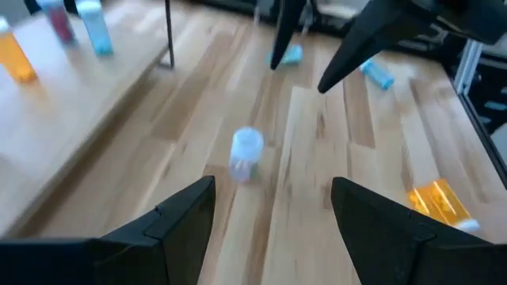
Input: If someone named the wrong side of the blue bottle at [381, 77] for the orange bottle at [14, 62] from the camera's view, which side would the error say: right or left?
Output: right
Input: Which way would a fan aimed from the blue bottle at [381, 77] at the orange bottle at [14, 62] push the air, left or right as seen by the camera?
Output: left
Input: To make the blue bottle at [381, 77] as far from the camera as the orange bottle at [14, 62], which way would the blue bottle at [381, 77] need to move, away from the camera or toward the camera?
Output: toward the camera
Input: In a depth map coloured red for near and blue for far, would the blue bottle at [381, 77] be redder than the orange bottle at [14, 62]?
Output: no
